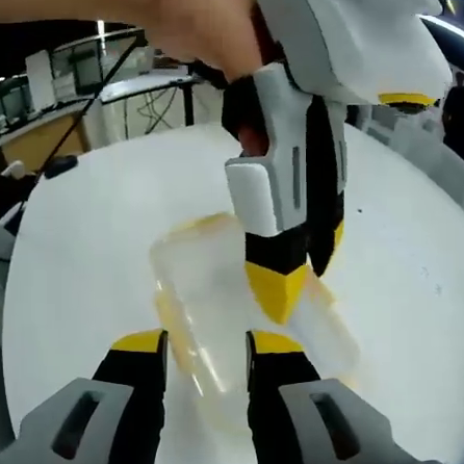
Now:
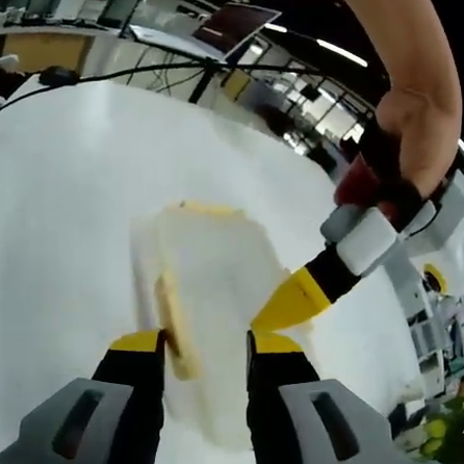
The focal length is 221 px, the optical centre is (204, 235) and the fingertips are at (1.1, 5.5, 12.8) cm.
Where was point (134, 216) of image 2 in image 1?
[143, 255]
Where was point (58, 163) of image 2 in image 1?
[80, 238]
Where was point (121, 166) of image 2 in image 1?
[127, 219]
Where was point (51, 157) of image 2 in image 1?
[73, 236]
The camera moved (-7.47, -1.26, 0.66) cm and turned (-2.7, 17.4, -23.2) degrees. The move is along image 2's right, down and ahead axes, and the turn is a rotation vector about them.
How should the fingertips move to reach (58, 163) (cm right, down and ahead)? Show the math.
In image 1: (80, 238)
Lens distortion: too large to triangulate
Estimated depth: about 21.1 cm
Right of the camera: about -17.3 cm
Down from the camera: about -8.5 cm
From the fingertips = (right, down, depth) - fingertips = (-17.3, -8.5, 21.1) - (1.1, 5.5, 12.8) = (-18.4, -14.0, 8.3) cm
Between the fingers? no
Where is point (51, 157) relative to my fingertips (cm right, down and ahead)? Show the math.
In image 1: (73, 236)
Lens distortion: too large to triangulate
Estimated depth: about 21.0 cm
Right of the camera: about -18.6 cm
Down from the camera: about -9.5 cm
From the fingertips = (right, down, depth) - fingertips = (-18.6, -9.5, 21.0) - (1.1, 5.5, 12.8) = (-19.7, -15.0, 8.2) cm
Between the fingers? no
